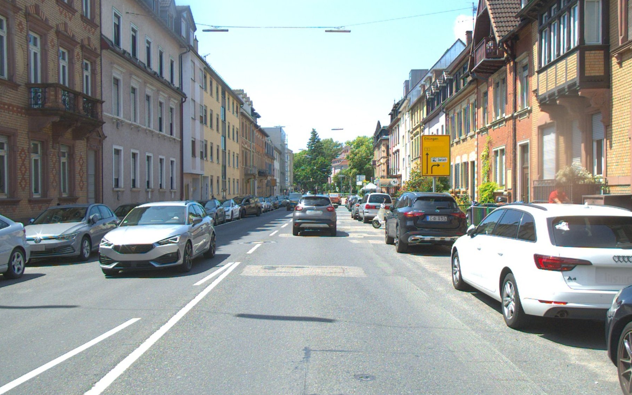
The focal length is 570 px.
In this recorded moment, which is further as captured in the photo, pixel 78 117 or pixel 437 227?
pixel 78 117

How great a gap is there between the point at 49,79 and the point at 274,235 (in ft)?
33.1

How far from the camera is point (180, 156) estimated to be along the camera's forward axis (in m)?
39.3

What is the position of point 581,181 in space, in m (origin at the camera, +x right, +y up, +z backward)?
(8.19, 0.46, -17.34)

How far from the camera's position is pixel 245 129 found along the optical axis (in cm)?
7144

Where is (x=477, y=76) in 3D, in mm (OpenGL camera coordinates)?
(8649, 6195, -30265)

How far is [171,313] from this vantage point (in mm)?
7781

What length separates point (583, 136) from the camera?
18489 mm

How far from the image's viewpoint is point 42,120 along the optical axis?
19.8 m

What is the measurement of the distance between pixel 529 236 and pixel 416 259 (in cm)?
747

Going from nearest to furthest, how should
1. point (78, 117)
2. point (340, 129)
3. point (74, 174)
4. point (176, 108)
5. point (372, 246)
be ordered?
point (372, 246) → point (78, 117) → point (74, 174) → point (176, 108) → point (340, 129)

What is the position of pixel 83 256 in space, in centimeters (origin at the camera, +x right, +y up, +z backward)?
(-598, -145, -1460)

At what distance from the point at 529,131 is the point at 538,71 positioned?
426 cm

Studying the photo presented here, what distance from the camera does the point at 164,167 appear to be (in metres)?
35.6

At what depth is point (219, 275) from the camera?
11.4m

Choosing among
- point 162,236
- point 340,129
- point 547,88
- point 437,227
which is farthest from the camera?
point 340,129

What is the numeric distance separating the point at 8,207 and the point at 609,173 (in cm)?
1882

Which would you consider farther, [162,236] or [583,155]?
[583,155]

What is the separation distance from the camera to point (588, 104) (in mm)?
18152

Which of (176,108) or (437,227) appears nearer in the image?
(437,227)

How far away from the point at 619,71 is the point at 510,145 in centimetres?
984

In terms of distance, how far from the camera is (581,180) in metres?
17.2

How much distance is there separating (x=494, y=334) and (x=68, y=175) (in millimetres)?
20781
